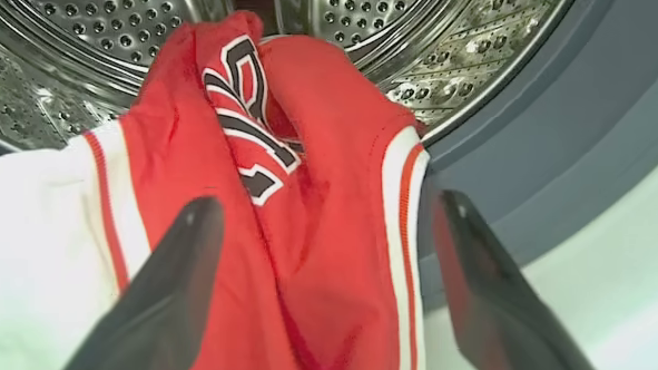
depth of the clothes @ column 300, row 214
Roughly is fine.
7 inches
The surface at column 2, row 27 or the surface at column 605, row 221: which one is nearer the camera?
The surface at column 605, row 221
I'd like to know which is nearer the camera: the surface at column 265, row 3 or the surface at column 194, row 118.
The surface at column 194, row 118
Ranking the surface at column 621, row 65 and the surface at column 631, row 344 by distance from the camera, which comes out farther?
The surface at column 631, row 344
How much distance lies between the surface at column 194, row 118 and the clothes @ column 300, row 214, point to point? Roughly is fine.
2 inches
I want to know how far the surface at column 248, row 237 is from the camera. Roughly is fine.
6 inches
If you stretched a string from the surface at column 605, row 221 straight to the surface at column 248, row 237, how long would it be? Roughly is fine.
5 inches
